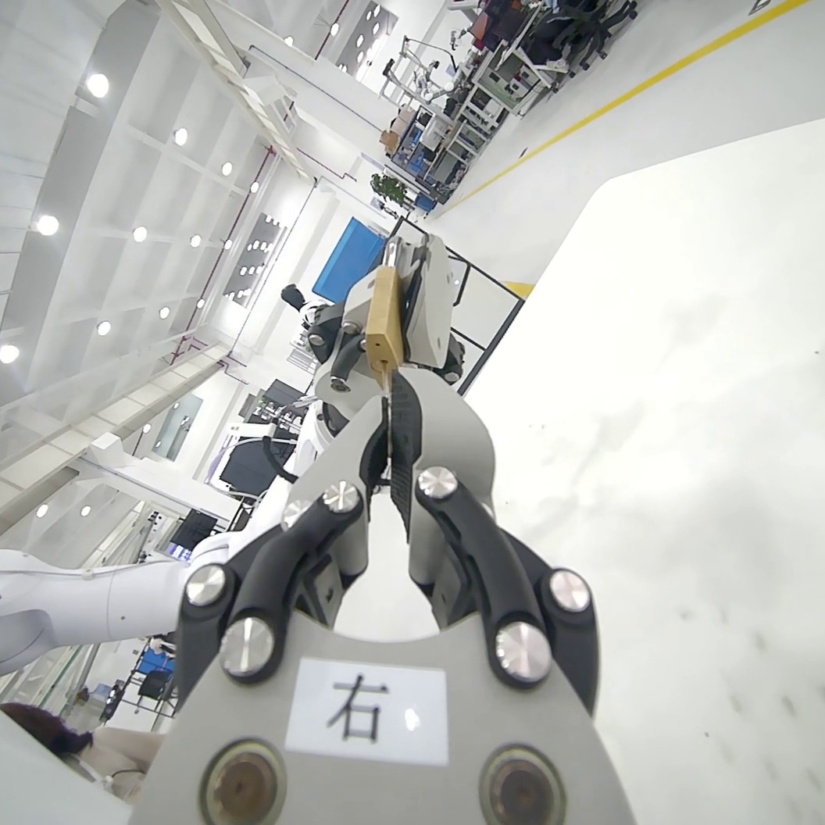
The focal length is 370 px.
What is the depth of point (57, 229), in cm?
312.5
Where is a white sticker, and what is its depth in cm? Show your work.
Location: (348, 708)
Edge pixels: (292, 705), (447, 718)
Apparent size = √((447 − 292)² + (718 − 705)²) = 156 px
Actual size ≈ 2.5 cm
Distance from the camera = focal length × actual size / apparent size = 370 × 2.5 / 156 = 5.9 cm
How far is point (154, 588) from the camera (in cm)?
41.4
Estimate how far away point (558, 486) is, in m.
0.359
